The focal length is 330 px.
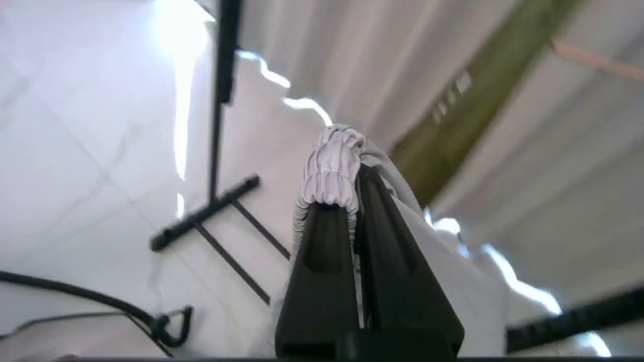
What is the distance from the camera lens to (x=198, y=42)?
1.54m

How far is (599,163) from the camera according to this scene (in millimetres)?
875

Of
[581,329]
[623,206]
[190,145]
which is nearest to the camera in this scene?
[581,329]

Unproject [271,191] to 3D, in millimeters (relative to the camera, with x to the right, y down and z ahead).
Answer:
(-172, 42, 1170)

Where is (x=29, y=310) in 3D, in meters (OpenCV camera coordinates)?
(-0.689, 0.311, 0.766)

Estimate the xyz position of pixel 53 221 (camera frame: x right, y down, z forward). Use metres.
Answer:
(-0.740, 0.118, 0.899)

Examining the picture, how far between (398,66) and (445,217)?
1.944 feet

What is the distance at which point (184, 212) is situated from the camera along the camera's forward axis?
1.02m

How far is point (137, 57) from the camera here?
137.1cm

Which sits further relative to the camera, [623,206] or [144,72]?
[144,72]

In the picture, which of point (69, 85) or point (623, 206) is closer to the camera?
point (623, 206)

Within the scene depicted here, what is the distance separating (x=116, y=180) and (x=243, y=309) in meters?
0.57

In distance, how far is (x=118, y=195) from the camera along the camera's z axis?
1.00 meters

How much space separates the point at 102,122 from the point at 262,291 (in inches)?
32.27

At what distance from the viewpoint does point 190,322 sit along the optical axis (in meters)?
0.82

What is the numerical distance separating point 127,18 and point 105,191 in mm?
964

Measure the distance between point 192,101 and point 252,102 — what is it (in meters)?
0.24

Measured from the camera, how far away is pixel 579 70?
0.81 metres

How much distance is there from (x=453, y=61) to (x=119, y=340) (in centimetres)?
120.3

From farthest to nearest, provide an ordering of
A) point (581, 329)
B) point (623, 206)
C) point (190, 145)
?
point (190, 145), point (623, 206), point (581, 329)

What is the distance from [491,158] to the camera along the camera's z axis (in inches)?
41.76

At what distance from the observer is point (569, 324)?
416 mm

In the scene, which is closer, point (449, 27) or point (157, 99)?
point (449, 27)
